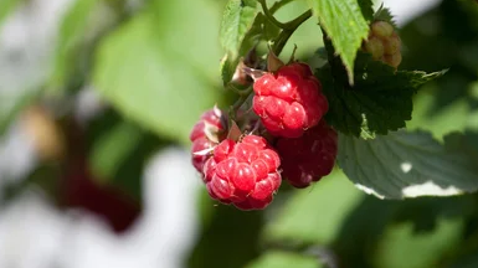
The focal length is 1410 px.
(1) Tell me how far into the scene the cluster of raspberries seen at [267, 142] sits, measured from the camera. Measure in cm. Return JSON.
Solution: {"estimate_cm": 35.4}
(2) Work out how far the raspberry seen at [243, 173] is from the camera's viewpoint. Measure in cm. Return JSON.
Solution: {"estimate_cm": 34.0}
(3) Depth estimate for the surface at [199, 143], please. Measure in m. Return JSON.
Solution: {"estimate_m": 0.365}
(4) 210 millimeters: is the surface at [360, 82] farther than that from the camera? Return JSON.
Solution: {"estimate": true}
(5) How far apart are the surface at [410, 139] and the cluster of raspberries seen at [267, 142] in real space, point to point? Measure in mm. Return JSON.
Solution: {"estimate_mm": 52}
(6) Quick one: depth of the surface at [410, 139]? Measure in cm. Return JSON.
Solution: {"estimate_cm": 38.8}
